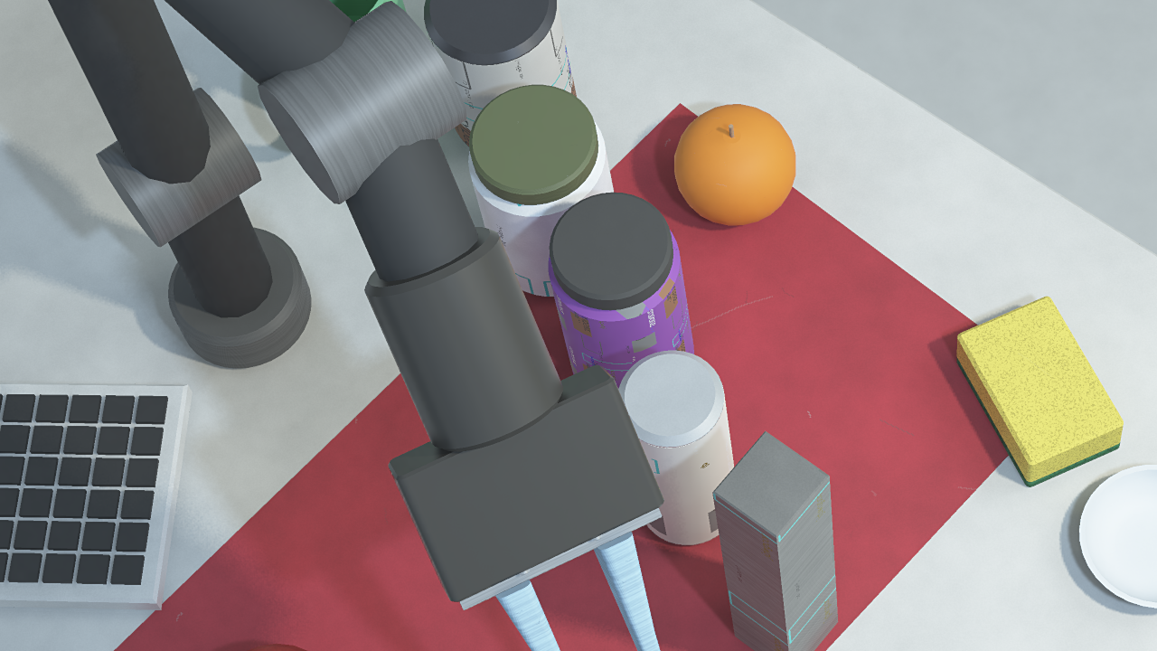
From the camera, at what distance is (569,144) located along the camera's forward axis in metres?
1.412

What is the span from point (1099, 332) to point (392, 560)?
1.324 ft

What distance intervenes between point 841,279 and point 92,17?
473 mm

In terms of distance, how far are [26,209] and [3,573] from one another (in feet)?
0.782

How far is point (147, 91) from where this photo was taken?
127.7 centimetres

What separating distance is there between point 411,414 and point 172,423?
132 mm

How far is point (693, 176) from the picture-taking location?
1473 millimetres

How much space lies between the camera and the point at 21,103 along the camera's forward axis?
63.18 inches

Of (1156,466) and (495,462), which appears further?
(1156,466)

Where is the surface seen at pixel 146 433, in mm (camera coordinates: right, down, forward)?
(-238, 59, 1474)

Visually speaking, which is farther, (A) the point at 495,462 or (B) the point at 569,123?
(B) the point at 569,123

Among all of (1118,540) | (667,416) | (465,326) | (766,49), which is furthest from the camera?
(766,49)

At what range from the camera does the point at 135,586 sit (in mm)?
1436

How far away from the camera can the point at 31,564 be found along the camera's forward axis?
1.445 meters

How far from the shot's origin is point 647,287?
135.2cm

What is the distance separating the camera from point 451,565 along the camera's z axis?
112.3cm

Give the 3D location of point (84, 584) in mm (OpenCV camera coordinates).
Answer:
(-266, 139, 1440)
